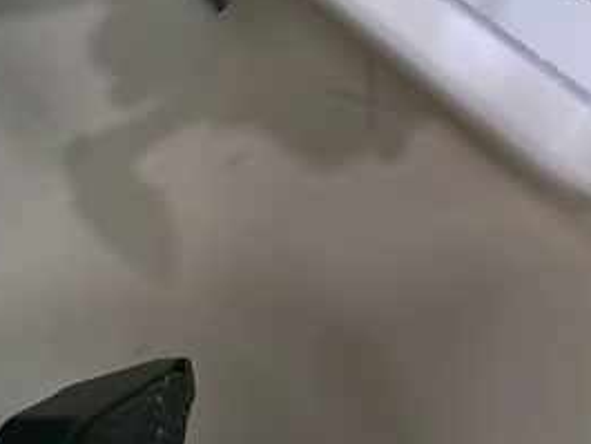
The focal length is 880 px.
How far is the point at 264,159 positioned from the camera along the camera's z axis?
30.2cm

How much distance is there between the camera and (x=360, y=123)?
0.993 ft

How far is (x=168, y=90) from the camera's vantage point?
32.5 cm

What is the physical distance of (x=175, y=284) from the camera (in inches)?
11.06

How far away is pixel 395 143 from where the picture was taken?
0.29 metres

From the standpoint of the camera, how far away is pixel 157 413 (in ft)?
0.30

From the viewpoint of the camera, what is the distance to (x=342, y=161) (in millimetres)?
295

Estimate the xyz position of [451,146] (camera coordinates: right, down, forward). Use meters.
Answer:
(0.052, -0.025, 0.290)

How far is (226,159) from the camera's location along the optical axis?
1.000ft

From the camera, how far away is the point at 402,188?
11.20 inches

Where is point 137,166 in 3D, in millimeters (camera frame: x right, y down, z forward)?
(-52, -18, 310)
